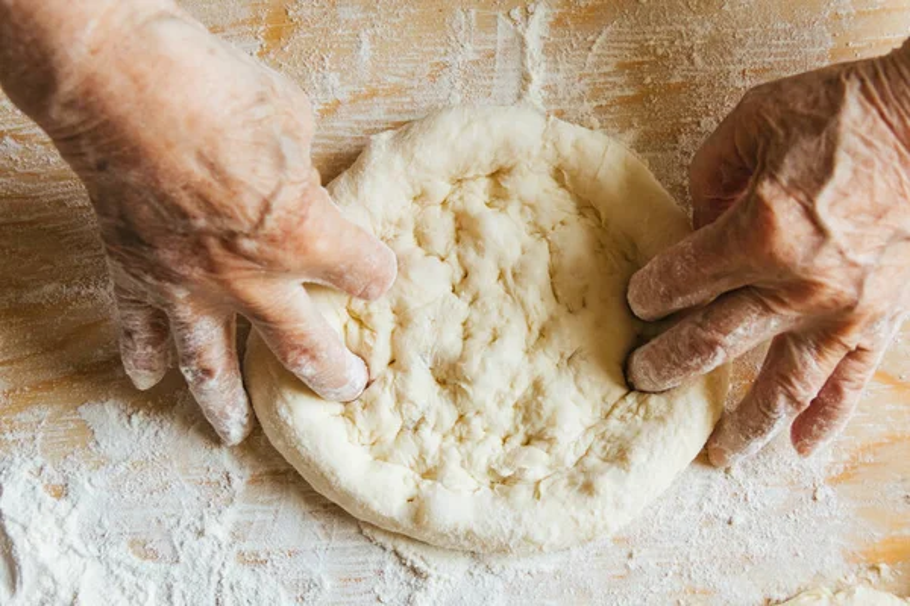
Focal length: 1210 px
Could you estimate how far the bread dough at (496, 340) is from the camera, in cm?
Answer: 51.8 centimetres
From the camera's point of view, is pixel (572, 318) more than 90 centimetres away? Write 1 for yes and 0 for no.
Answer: 0
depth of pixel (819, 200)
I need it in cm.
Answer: 43.5 centimetres
